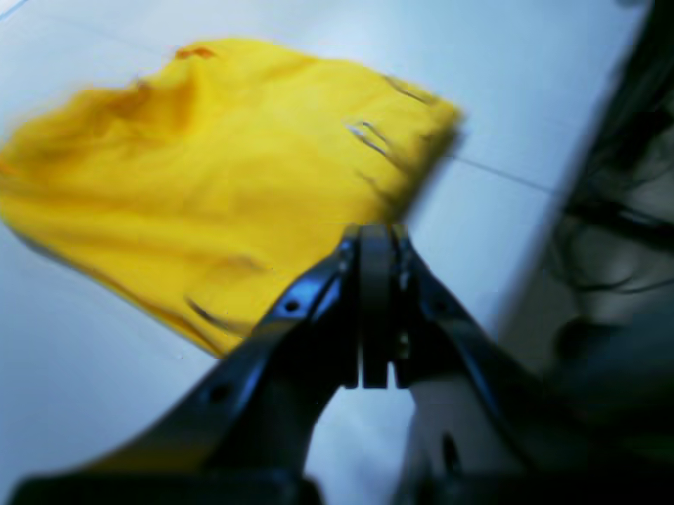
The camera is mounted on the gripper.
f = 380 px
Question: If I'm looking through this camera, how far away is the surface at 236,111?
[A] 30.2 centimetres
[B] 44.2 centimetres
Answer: [A]

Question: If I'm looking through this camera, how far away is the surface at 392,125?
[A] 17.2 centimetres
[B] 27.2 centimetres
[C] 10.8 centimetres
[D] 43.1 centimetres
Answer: [B]

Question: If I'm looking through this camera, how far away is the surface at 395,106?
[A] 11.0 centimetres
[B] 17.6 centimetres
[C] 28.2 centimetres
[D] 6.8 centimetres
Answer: [C]

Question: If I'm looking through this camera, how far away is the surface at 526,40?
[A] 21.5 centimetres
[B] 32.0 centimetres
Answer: [B]

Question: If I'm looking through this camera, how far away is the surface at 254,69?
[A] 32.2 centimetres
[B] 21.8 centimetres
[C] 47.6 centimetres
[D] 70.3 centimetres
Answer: [A]

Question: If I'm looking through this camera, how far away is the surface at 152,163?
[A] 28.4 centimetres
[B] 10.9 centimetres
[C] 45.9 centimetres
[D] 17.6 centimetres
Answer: [A]

